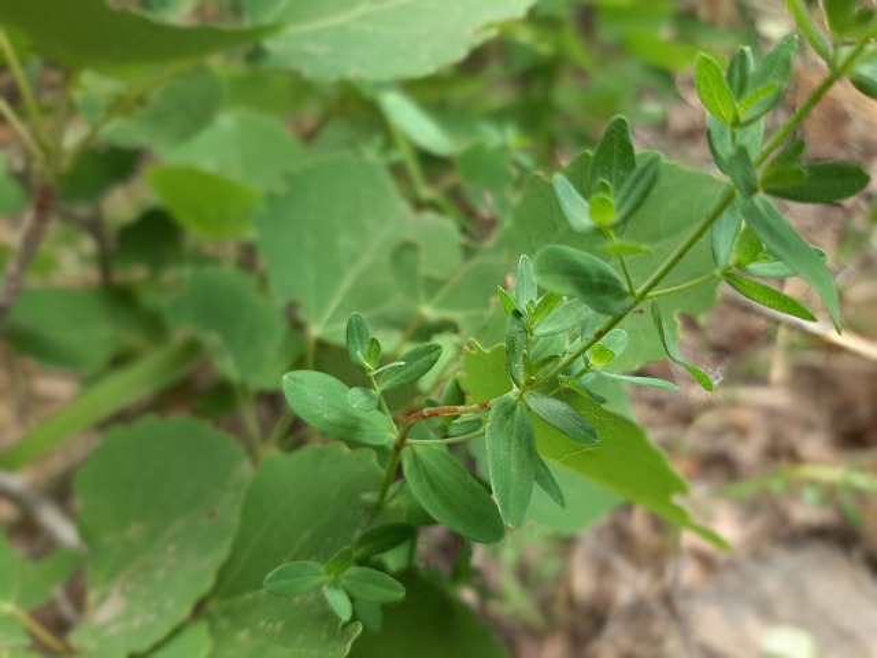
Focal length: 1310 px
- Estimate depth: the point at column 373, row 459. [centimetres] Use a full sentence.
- Looking through the camera, the point at column 373, row 459 is about 24.6 cm away.
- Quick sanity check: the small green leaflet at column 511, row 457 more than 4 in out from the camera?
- yes
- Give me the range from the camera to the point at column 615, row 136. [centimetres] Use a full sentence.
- Seen from the camera, the point at column 615, row 136 lies at a depth of 21.7 cm.
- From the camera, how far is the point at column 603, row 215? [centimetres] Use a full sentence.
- The range from the camera to the point at column 603, row 215 is 20.6 cm.
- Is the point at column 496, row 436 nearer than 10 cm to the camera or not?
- no
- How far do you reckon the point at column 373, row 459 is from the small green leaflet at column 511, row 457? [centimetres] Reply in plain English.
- Straight-line distance, the point at column 373, row 459 to the small green leaflet at column 511, row 457: 4.0 cm.
